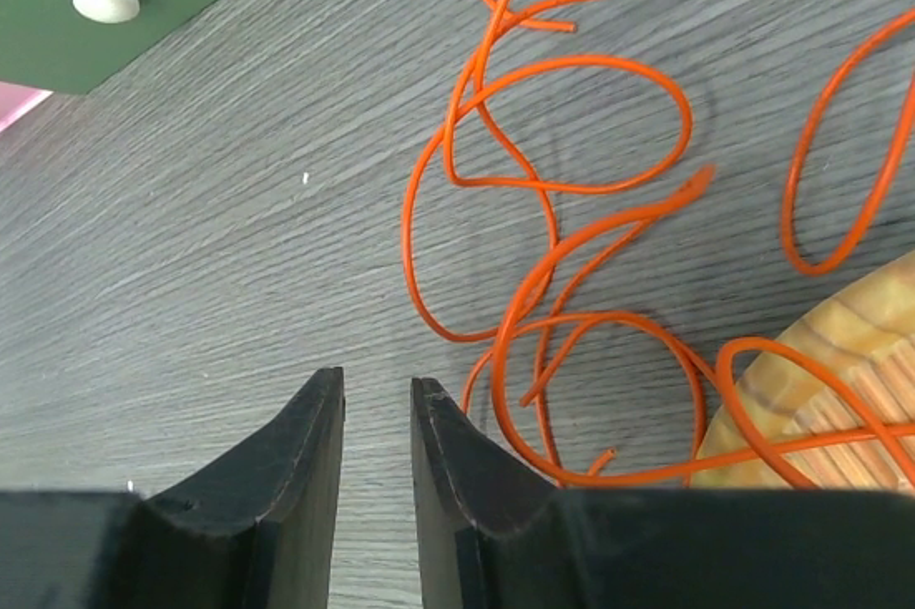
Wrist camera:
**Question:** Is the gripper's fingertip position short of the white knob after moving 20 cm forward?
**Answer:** no

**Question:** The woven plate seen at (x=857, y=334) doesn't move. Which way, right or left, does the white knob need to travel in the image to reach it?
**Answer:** right

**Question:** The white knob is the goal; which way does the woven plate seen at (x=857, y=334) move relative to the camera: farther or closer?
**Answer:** farther

